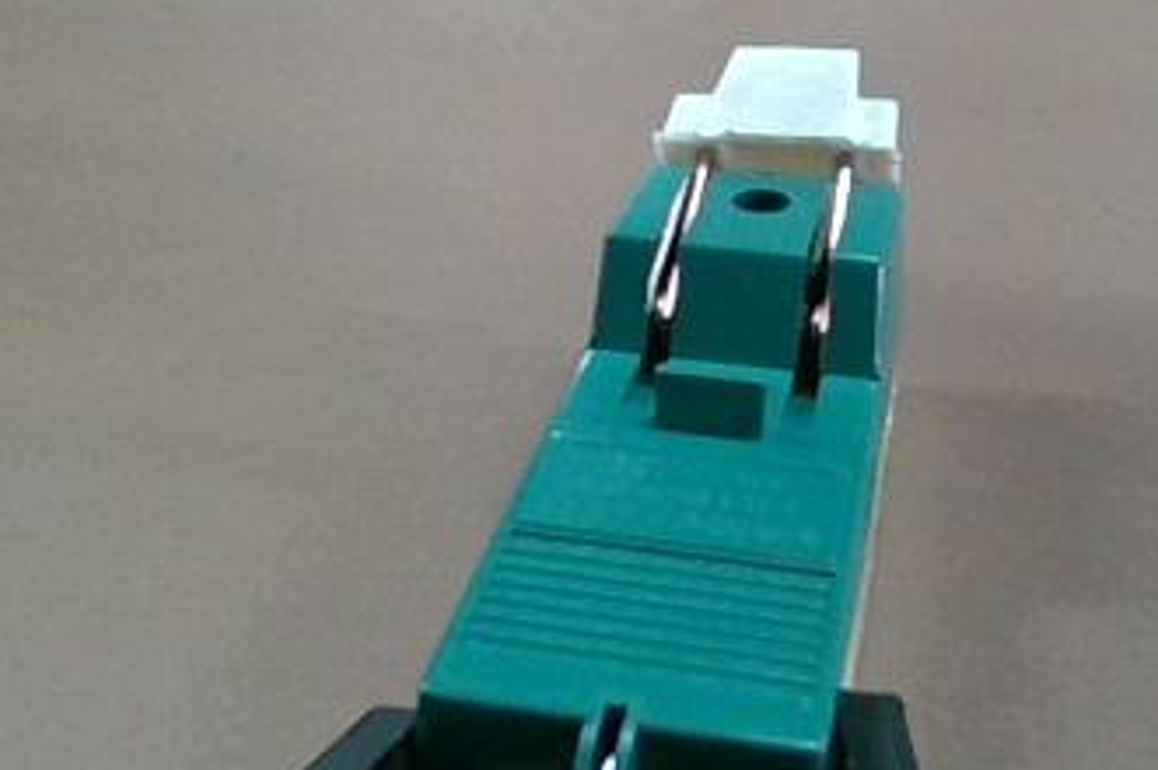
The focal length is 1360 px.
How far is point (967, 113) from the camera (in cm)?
37.7
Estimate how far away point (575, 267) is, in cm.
28.7
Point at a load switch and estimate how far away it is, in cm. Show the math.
Location: (687, 516)
Edge pixels: (531, 463), (875, 505)
Apparent span = √((875 − 531)² + (505 − 463)²) = 347 px
Actual span ≈ 4.3 cm
Depth = focal length × actual span ÷ apparent span = 1360 × 4.3 ÷ 347 = 16.9 cm
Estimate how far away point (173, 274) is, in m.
0.279
